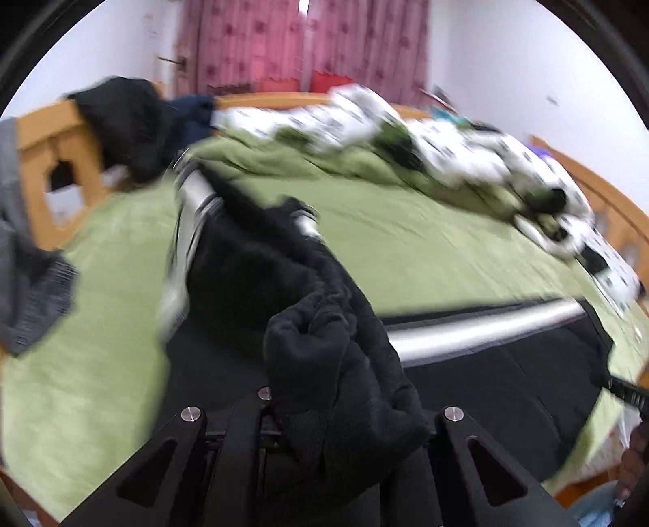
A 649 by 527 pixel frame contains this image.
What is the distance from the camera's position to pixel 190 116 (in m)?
0.695

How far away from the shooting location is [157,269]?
35.6cm

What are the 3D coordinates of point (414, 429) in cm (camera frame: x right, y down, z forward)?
(2.6, 4.1, 5.8)

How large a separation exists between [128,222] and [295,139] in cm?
51.5

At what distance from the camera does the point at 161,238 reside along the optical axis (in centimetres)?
42.4

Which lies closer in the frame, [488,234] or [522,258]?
[522,258]

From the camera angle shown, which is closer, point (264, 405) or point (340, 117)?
point (264, 405)

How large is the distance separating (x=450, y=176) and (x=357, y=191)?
28.1 centimetres

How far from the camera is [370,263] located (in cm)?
40.7

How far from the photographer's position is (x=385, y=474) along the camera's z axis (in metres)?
0.052

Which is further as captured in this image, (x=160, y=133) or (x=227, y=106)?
(x=227, y=106)

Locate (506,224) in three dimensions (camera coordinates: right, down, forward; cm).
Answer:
(61.6, -19.1, 64.3)

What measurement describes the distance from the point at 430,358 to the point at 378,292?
0.430 ft

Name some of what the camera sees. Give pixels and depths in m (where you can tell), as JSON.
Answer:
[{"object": "pants", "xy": [325, 365]}, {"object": "green bed", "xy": [406, 251], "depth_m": 0.441}]

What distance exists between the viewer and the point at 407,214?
0.566 meters

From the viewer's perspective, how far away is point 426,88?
5.753 feet

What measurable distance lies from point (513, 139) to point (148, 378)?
1.006 meters

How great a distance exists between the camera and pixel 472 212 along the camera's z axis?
662 mm
